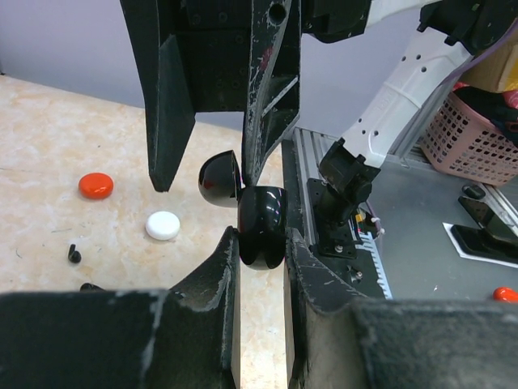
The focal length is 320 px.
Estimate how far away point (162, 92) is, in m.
0.147
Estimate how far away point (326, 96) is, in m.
0.772
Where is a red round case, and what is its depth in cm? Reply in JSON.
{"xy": [95, 185], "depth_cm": 48.5}
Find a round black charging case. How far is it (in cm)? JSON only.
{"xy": [261, 227], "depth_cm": 11.6}
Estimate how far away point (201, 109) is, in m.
0.204
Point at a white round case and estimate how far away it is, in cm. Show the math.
Position in the image: (163, 225)
Opposite edges: (145, 226), (180, 226)
Apparent size = 180 − 145 = 35 px
True size ≈ 4.9 cm
Depth = focal length × true size ÷ apparent size = 320 × 4.9 ÷ 35 = 44.8 cm
